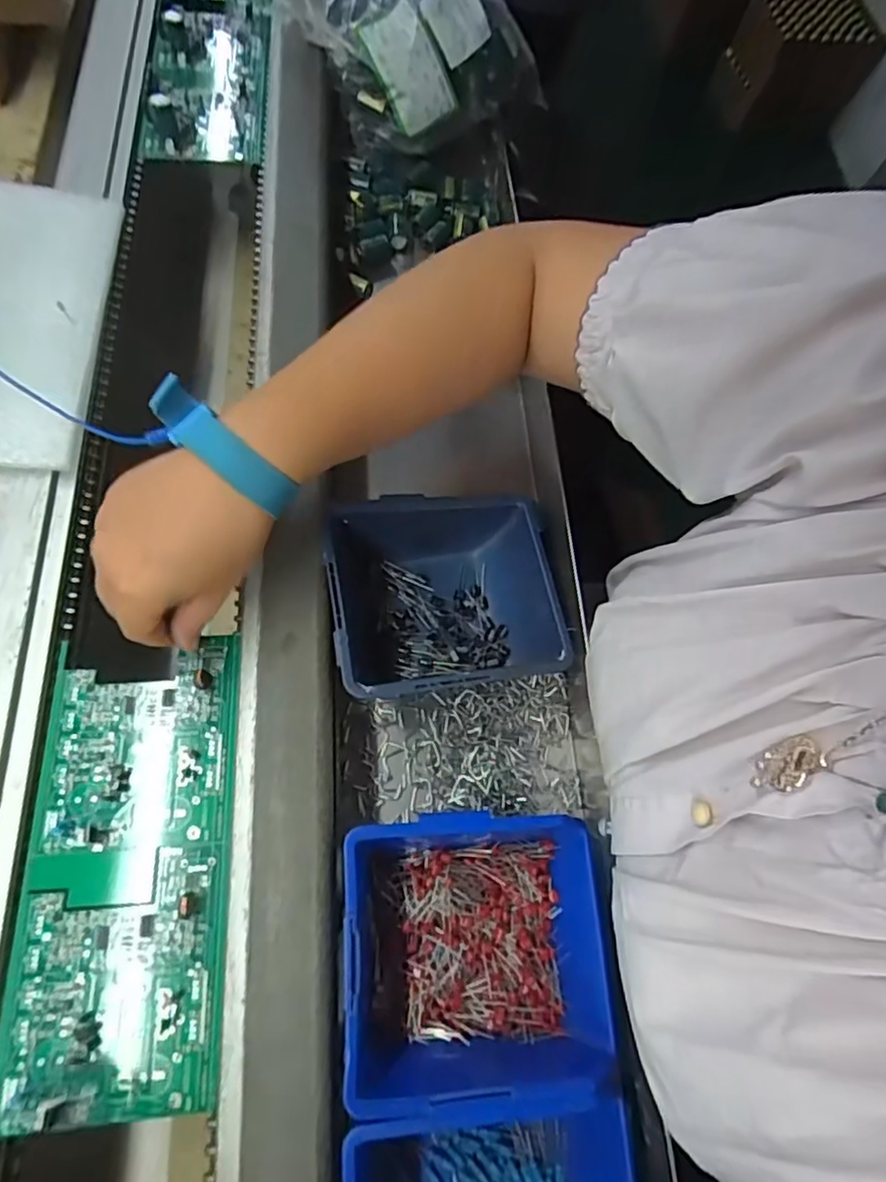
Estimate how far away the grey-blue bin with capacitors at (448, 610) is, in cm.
39.2
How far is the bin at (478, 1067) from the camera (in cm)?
32.3
